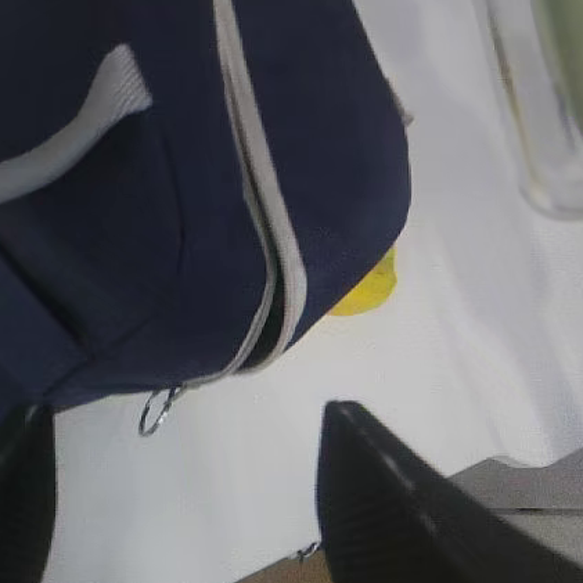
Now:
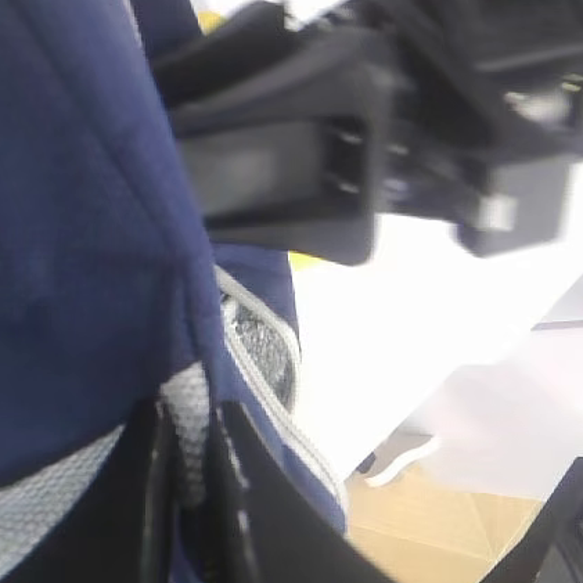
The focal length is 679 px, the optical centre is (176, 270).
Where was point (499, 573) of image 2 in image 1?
out of view
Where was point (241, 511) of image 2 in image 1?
on the gripper
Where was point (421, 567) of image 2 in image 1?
out of view
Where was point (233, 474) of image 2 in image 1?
on the gripper
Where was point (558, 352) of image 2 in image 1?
out of view
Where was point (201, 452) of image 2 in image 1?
on the gripper
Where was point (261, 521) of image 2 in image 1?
on the gripper
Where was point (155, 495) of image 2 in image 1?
on the gripper
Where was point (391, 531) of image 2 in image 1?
out of view
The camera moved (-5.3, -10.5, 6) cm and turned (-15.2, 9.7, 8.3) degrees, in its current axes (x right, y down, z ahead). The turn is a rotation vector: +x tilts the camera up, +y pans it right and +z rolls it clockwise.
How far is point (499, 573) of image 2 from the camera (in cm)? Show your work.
Match in image 1: out of view, so can't triangulate
Estimated depth ≈ 59.4 cm
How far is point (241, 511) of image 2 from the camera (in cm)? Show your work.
Match in image 1: it moves with the camera, so can't triangulate
Estimated depth ≈ 8.2 cm
